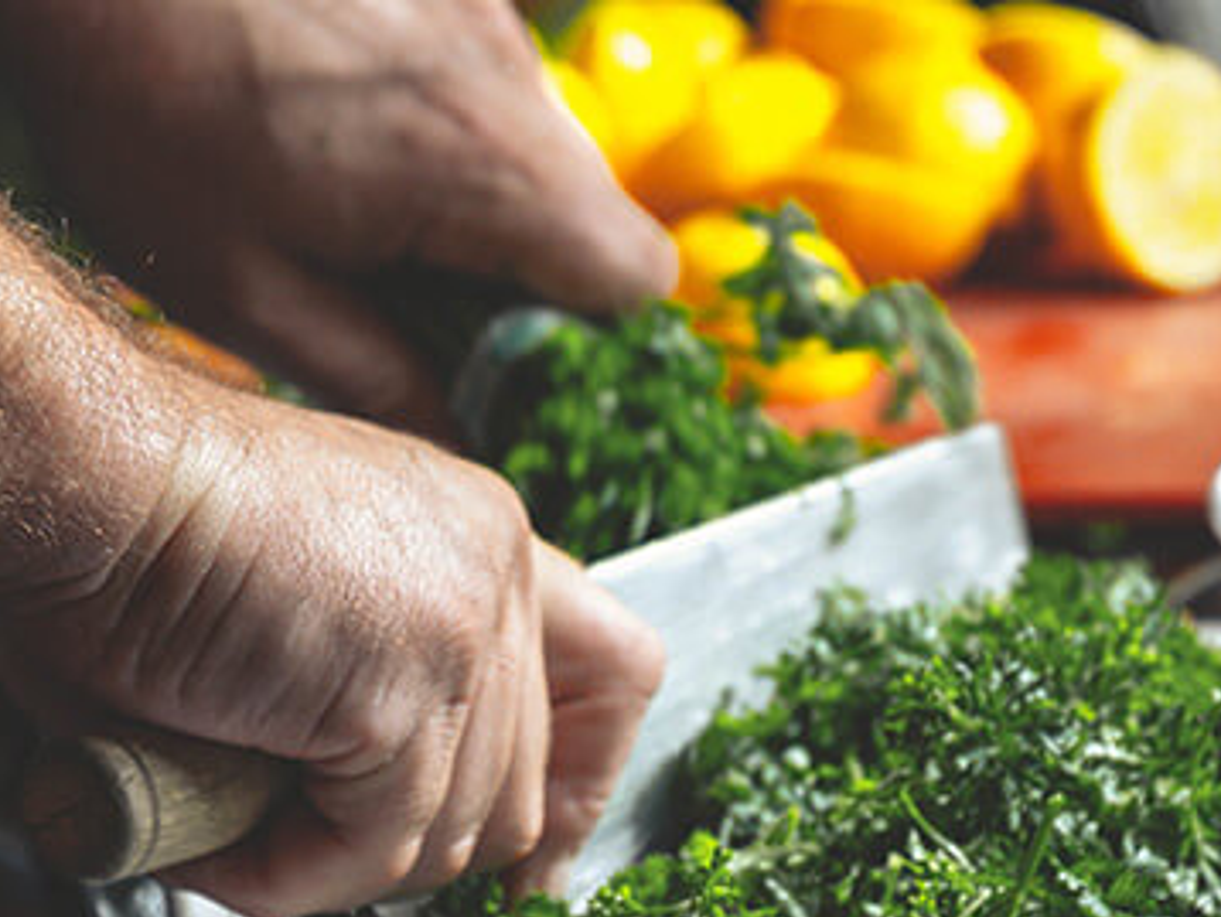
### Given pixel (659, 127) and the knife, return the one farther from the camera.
pixel (659, 127)

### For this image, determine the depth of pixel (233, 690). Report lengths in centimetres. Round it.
73

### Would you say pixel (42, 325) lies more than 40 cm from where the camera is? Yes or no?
Yes.

